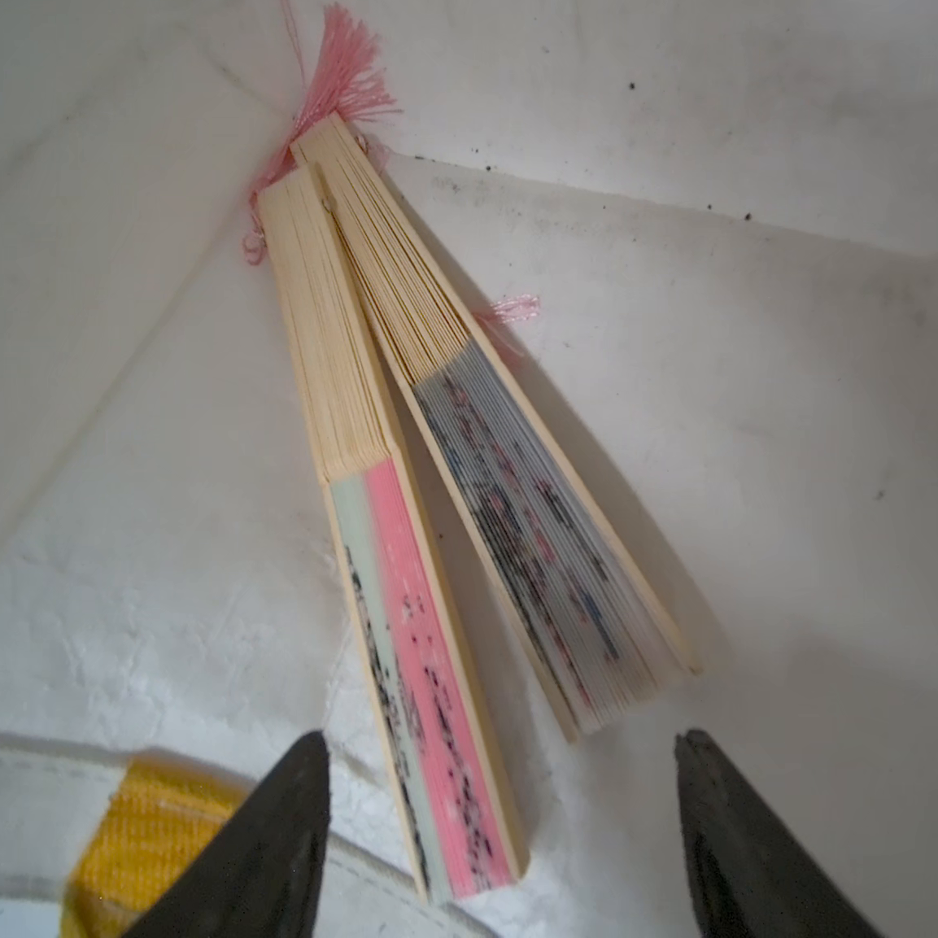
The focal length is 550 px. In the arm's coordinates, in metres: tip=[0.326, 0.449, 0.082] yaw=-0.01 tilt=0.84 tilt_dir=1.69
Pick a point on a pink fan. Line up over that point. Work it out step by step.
Pink fan: at (410, 639)
Going straight down, the gripper lands at: (540, 731)
Error right in the picture ~ -0.035 m
Error up in the picture ~ 0.022 m
Picture right, in the arm's axes = (cos(yaw), sin(yaw)) = (cos(-0.01), sin(-0.01)) = (1.000, -0.010)
Picture up, in the arm's axes = (-sin(yaw), cos(yaw)) = (0.010, 1.000)
Move = error right * picture right + error up * picture up = -0.035 * (1.000, -0.010) + 0.022 * (0.010, 1.000) = (-0.035, 0.022) m
New position = tip + move = (0.326, 0.449) + (-0.035, 0.022) = (0.291, 0.471) m
Length of the move = sqrt((-0.035)**2 + 0.022**2) = 0.041 m
Lined up already (within 0.02 m)? 0.041 >= 0.02, so no
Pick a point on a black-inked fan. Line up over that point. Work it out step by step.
Black-inked fan: at (538, 535)
Going straight down, the gripper lands at: (540, 731)
Error right in the picture ~ 0.001 m
Error up in the picture ~ 0.048 m
Picture right, in the arm's axes = (cos(yaw), sin(yaw)) = (cos(-0.01), sin(-0.01)) = (1.000, -0.010)
Picture up, in the arm's axes = (-sin(yaw), cos(yaw)) = (0.010, 1.000)
Move = error right * picture right + error up * picture up = 0.001 * (1.000, -0.010) + 0.048 * (0.010, 1.000) = (0.001, 0.048) m
New position = tip + move = (0.326, 0.449) + (0.001, 0.048) = (0.327, 0.497) m
Length of the move = sqrt(0.001**2 + 0.048**2) = 0.048 m
Lined up already (within 0.02 m)? 0.048 >= 0.02, so no
